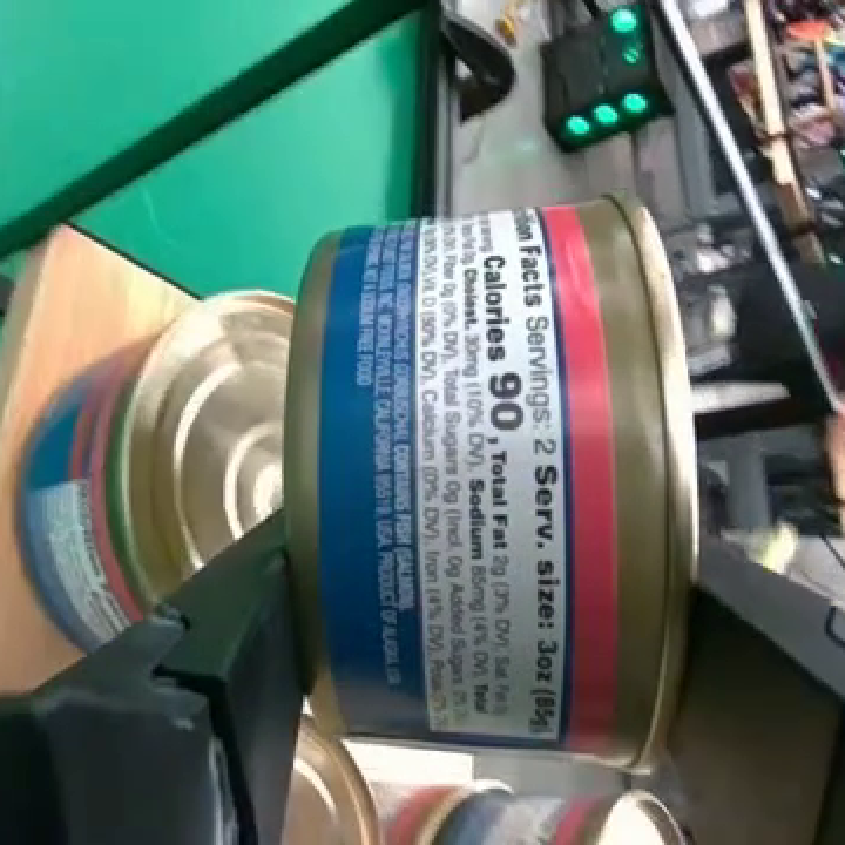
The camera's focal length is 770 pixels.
The physical length of the blue-and-red labelled can at (489, 433) comes to roughly six centimetres.
The true width of the blue-and-red labelled can at (489, 433) is four centimetres.
